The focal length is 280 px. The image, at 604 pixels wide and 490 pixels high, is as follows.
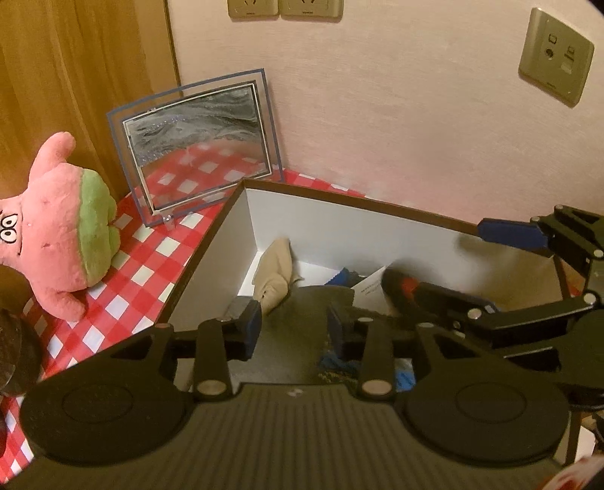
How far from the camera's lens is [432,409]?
1.89 inches

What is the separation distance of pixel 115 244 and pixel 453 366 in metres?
0.390

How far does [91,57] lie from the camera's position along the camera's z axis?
25.6 centimetres

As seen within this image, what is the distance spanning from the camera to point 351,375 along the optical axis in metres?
0.193

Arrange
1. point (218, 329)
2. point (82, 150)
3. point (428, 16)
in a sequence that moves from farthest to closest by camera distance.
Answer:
1. point (82, 150)
2. point (428, 16)
3. point (218, 329)

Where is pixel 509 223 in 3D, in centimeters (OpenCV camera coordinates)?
(14.9, -1.1, 15.4)

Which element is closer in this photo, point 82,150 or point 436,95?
point 436,95

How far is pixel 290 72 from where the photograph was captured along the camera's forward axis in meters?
0.340

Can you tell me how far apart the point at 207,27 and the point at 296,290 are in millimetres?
407

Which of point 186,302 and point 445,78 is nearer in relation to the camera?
point 186,302

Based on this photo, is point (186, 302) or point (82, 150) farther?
point (82, 150)

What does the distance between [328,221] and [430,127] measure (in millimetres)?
184

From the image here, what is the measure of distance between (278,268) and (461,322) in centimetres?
18.9

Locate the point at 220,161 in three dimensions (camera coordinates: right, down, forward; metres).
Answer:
(-0.104, -0.109, 0.373)

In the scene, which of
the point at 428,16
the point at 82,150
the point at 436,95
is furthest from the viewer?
the point at 82,150

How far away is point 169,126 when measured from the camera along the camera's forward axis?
1.042ft

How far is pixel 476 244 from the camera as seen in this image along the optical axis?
0.231m

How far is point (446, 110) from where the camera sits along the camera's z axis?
274 millimetres

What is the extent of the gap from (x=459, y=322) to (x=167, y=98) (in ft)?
1.240

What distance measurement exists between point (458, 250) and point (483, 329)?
0.164m

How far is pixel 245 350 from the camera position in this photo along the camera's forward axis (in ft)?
0.316

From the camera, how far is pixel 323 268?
0.332 metres

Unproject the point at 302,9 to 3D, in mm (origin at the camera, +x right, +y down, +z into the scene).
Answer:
(9, -280, 258)
